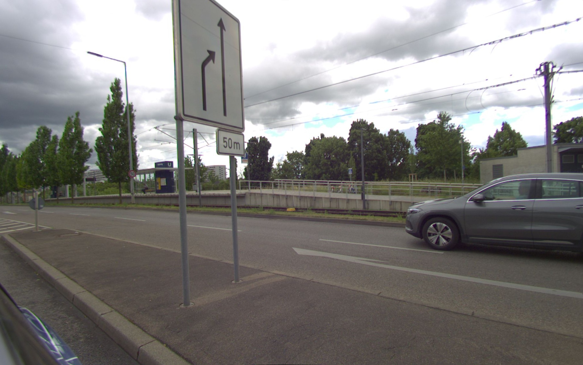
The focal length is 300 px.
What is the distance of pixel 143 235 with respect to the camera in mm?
9596

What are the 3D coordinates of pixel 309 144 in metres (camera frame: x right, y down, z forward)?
(3.78, -6.17, 51.65)

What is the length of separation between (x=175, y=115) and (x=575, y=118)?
5571cm

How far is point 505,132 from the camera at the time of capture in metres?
40.4

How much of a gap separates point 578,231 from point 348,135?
43.2 metres

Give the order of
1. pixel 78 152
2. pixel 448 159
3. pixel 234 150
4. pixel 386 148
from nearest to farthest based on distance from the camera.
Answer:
1. pixel 234 150
2. pixel 448 159
3. pixel 78 152
4. pixel 386 148

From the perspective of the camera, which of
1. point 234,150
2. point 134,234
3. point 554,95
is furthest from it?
point 554,95

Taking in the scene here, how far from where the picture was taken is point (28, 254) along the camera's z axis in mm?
6409

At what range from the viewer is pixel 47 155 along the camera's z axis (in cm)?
3559

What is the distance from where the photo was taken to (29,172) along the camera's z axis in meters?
38.2

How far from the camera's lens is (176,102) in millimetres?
3335

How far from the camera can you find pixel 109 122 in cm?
2543

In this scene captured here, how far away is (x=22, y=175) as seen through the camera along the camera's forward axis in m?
42.2

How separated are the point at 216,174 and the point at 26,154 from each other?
1027 inches

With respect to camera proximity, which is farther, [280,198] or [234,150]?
[280,198]

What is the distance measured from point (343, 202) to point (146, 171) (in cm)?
2563

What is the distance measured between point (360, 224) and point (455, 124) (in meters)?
24.5

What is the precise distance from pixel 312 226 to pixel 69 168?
3207 centimetres

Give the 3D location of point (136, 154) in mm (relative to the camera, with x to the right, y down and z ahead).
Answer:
(-13207, -2314, 26537)

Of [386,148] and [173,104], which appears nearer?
[173,104]

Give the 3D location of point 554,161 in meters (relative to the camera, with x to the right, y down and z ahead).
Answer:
(16.63, -1.22, 18.87)

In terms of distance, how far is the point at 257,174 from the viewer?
2254 inches

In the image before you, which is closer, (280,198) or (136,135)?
(280,198)
